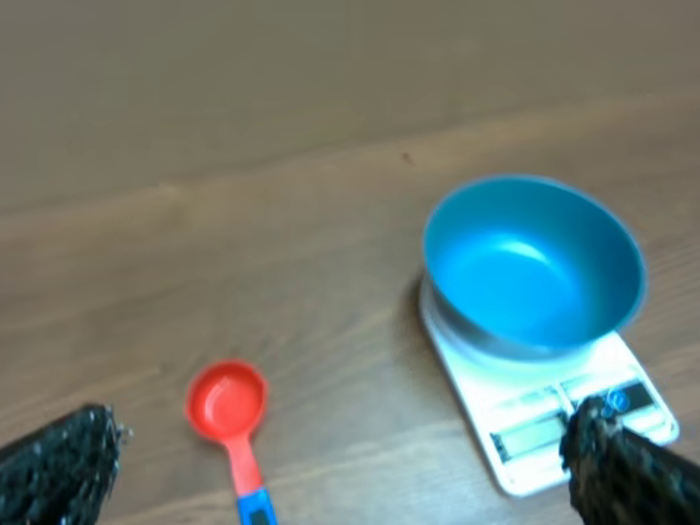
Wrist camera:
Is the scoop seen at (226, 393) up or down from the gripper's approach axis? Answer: down
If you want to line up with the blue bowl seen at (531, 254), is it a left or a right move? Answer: right
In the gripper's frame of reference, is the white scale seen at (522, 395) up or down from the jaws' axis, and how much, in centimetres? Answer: down 19.1
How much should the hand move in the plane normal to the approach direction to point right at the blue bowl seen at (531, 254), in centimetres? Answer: right 17.1, down 11.4
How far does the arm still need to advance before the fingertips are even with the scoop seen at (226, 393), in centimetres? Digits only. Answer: 23.7
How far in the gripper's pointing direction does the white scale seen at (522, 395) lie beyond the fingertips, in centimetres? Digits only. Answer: 22.5
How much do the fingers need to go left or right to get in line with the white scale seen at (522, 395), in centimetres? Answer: right 14.1
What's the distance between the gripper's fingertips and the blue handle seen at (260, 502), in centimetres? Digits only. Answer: 29.1
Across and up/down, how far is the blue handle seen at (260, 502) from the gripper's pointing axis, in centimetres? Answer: left 6.3, down 23.4
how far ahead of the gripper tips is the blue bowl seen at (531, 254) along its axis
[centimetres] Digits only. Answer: 33.0
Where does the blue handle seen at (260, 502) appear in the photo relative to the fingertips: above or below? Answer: below
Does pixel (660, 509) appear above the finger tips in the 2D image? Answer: no
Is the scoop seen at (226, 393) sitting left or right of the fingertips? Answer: left
